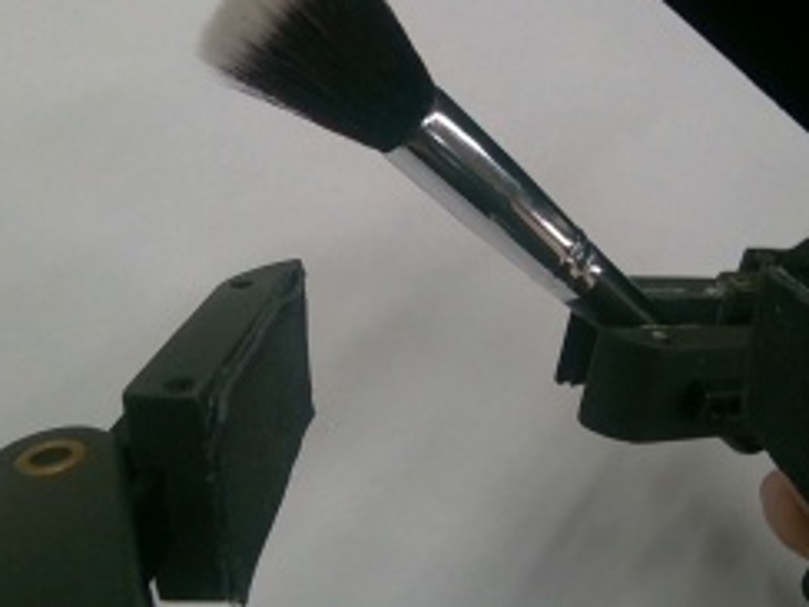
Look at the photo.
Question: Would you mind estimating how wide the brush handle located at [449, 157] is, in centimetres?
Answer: 1.3 centimetres.

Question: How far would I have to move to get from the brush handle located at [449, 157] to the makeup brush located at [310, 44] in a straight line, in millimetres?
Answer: 28 millimetres.

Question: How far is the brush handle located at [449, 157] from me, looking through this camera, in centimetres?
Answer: 11.4 centimetres.

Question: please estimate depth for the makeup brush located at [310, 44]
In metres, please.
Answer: 0.097 metres.

